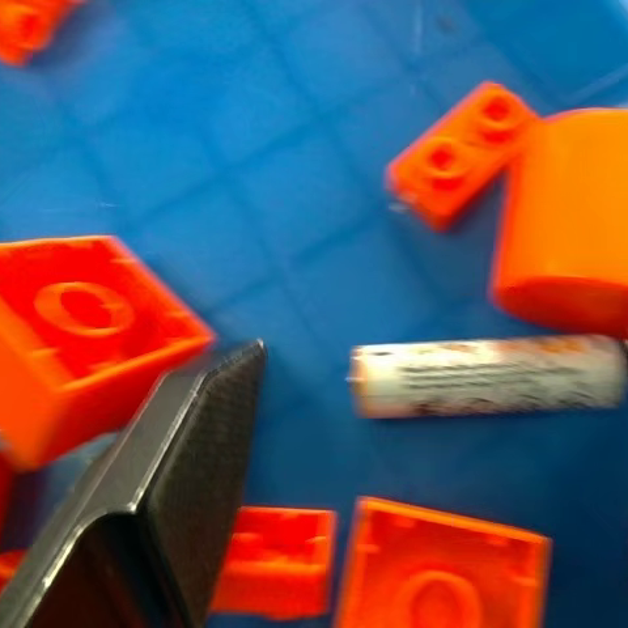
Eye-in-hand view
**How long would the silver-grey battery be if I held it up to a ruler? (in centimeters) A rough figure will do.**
Approx. 5 centimeters.

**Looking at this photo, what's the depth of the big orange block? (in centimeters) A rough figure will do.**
Approx. 8 centimeters.

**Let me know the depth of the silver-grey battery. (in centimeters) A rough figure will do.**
Approx. 10 centimeters.

